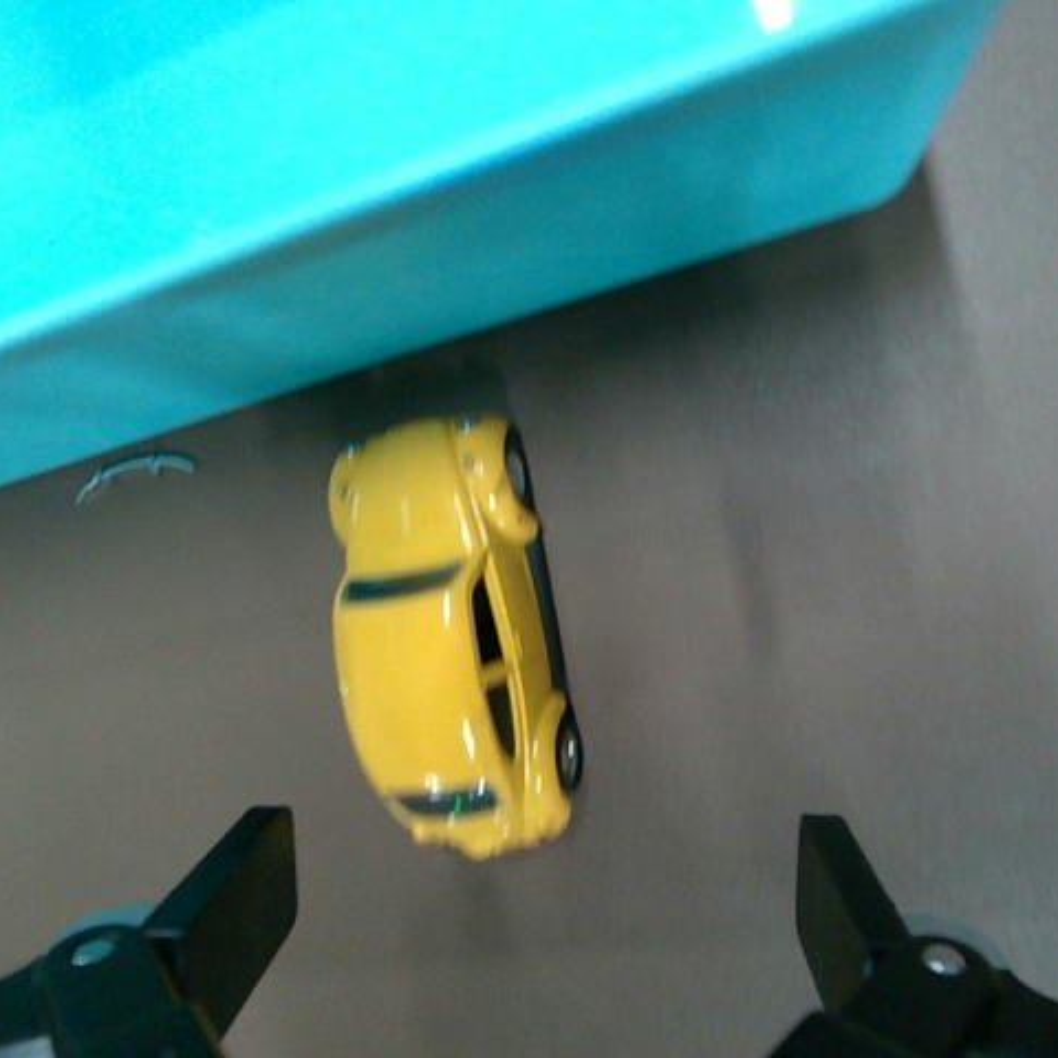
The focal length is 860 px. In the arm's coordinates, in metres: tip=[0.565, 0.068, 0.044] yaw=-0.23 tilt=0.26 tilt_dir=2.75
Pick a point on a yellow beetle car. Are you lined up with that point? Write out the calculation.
Yellow beetle car: pixel (455, 640)
Where the gripper would land: (617, 772)
Error right in the image: about -0.028 m
Error up in the image: about 0.040 m
Image right, in the arm's axes = (cos(yaw), sin(yaw)) = (cos(-0.23), sin(-0.23)) = (0.974, -0.228)
Image up, in the arm's axes = (-sin(yaw), cos(yaw)) = (0.228, 0.974)
Move = error right * image right + error up * image up = -0.028 * (0.974, -0.228) + 0.040 * (0.228, 0.974) = (-0.018, 0.045) m
New position = tip + move = (0.565, 0.068) + (-0.018, 0.045) = (0.547, 0.113) m
Length of the move = sqrt((-0.018)^2 + 0.045^2) = 0.048 m
Lined up (within 0.02 m)? 0.048 >= 0.02, so no
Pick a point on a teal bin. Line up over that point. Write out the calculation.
Teal bin: pixel (329, 197)
Where the gripper would land: (617, 772)
Error right in the image: about -0.013 m
Error up in the image: about 0.112 m
Image right, in the arm's axes = (cos(yaw), sin(yaw)) = (cos(-0.23), sin(-0.23)) = (0.974, -0.228)
Image up, in the arm's axes = (-sin(yaw), cos(yaw)) = (0.228, 0.974)
Move = error right * image right + error up * image up = -0.013 * (0.974, -0.228) + 0.112 * (0.228, 0.974) = (0.013, 0.112) m
New position = tip + move = (0.565, 0.068) + (0.013, 0.112) = (0.578, 0.180) m
Length of the move = sqrt(0.013^2 + 0.112^2) = 0.113 m
Lined up before the move (within 0.02 m)? 0.113 >= 0.02, so no
